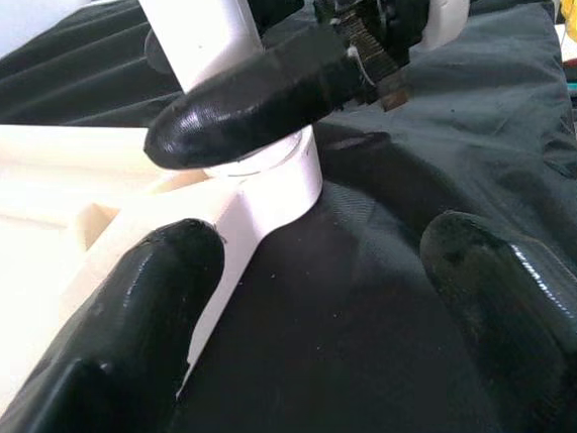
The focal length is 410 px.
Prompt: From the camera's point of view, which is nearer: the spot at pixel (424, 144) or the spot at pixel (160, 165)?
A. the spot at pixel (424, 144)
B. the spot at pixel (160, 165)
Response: B

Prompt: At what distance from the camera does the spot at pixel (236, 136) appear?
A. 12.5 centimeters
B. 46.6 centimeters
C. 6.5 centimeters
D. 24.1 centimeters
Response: A

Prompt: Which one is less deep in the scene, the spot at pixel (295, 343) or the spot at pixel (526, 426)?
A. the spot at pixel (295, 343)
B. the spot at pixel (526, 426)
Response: B

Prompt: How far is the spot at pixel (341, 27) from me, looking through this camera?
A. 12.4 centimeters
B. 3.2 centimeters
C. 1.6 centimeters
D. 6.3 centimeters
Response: A

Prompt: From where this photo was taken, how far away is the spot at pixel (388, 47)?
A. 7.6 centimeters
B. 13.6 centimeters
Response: B

